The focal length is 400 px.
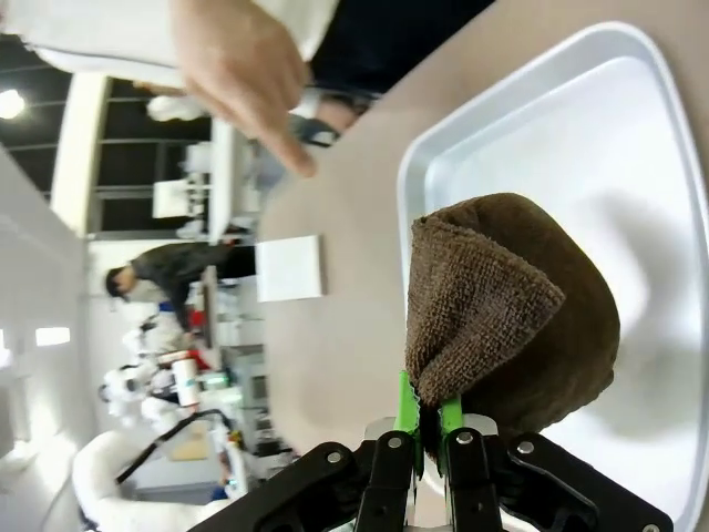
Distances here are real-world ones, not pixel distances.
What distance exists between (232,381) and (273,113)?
244.6cm

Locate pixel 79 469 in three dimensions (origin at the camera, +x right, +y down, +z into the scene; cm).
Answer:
(-63.5, 45.0, 72.6)

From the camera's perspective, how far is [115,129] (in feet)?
17.77

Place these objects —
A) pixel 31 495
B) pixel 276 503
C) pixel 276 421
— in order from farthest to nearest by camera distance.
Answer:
pixel 31 495 > pixel 276 421 > pixel 276 503

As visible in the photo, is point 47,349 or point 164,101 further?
point 164,101

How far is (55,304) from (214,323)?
3.01 metres

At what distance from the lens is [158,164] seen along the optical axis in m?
5.79

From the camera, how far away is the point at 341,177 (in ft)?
1.99

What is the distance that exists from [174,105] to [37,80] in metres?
2.81

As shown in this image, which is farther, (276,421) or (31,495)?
(31,495)

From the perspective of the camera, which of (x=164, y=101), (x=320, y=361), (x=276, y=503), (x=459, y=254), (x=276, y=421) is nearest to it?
(x=276, y=503)

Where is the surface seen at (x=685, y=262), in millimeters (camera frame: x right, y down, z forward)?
(196, -9, 177)

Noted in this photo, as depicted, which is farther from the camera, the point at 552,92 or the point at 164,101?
the point at 164,101

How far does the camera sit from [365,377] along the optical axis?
0.55m

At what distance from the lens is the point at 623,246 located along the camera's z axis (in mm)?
218

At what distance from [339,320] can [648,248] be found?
18.62 inches

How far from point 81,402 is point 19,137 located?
4046 mm

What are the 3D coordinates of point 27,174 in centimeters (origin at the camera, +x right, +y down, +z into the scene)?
(-475.9, -153.2, 448.5)

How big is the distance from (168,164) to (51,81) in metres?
2.61

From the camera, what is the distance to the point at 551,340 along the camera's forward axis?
13.8 centimetres

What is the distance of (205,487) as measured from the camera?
478.4cm

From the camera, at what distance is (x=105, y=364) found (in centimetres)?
517.4

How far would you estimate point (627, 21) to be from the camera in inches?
7.25
